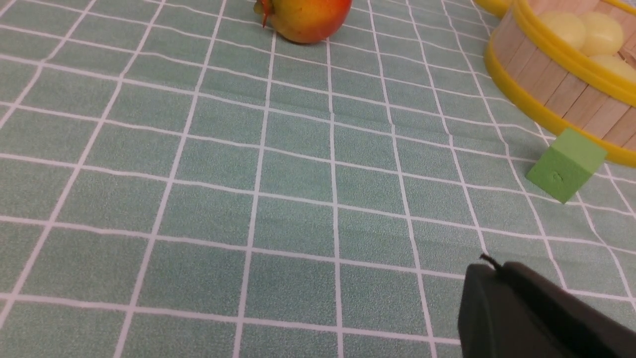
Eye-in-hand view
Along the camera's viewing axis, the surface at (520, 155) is 0.373 m out.
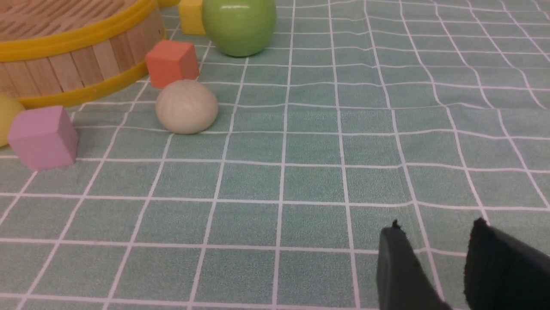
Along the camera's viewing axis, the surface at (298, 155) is 0.320 m out.
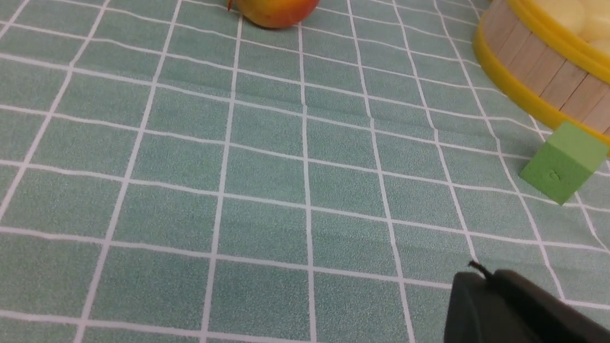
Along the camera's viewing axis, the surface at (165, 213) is 0.242 m out.
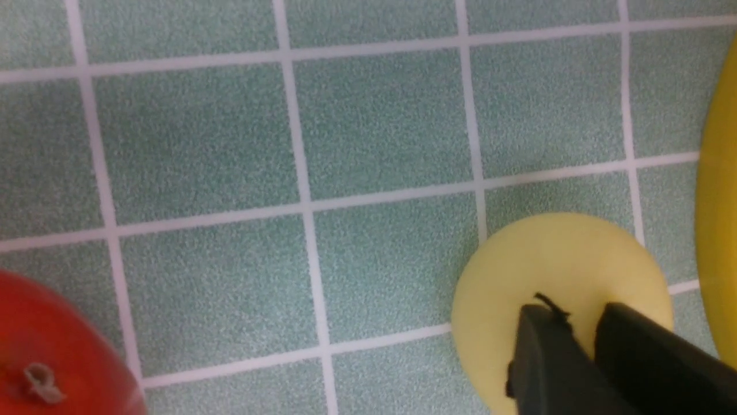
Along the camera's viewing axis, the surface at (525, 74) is 0.149 m out.
